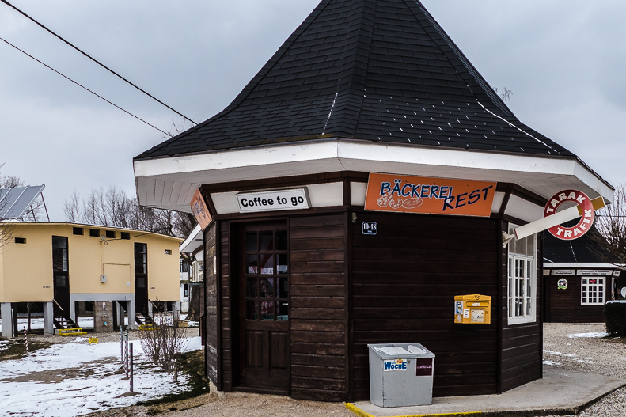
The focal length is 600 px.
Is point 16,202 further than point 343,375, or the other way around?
point 16,202

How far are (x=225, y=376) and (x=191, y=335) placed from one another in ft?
51.1

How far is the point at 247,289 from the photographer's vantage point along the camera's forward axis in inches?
335

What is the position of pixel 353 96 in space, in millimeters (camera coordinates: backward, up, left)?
(-7990, 1494, -550)

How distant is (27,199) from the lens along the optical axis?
25658mm

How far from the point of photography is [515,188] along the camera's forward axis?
8.02m

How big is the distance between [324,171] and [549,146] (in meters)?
2.92

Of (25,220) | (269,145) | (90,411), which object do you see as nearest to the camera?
(269,145)

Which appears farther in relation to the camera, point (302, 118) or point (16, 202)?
point (16, 202)

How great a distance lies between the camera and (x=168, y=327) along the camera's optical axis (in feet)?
48.9

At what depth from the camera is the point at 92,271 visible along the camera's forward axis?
85.1 ft

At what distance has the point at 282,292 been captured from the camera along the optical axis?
26.7 feet

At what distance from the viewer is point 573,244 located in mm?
27408

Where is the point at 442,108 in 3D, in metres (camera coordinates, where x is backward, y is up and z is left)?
(-8.22, 1.41, -1.82)

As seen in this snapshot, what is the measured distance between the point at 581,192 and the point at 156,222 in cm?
3799

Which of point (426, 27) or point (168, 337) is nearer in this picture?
point (426, 27)

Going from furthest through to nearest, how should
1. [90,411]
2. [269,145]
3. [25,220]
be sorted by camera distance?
1. [25,220]
2. [90,411]
3. [269,145]

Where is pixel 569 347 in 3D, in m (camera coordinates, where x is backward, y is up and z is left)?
(-15.90, -3.87, -7.12)

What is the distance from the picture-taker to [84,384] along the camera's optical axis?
11527 millimetres

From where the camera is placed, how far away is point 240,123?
8.21 metres

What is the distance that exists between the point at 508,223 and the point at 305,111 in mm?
3295

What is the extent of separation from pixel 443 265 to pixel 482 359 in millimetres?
1382

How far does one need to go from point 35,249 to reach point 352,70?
64.1 feet
